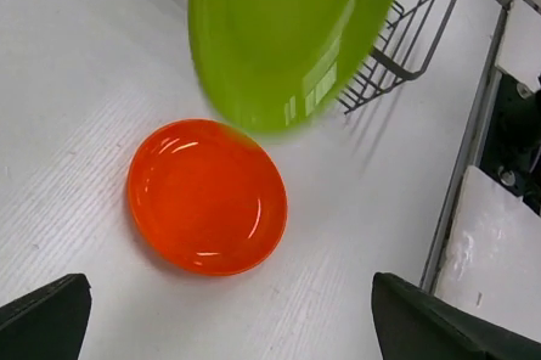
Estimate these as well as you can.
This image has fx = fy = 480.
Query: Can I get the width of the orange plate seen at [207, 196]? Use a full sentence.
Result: The orange plate seen at [207, 196] has a width of 15.2 cm.
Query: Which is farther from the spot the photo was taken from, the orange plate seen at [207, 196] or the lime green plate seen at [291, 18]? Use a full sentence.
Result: Of the orange plate seen at [207, 196] and the lime green plate seen at [291, 18], the more distant from the viewpoint is the orange plate.
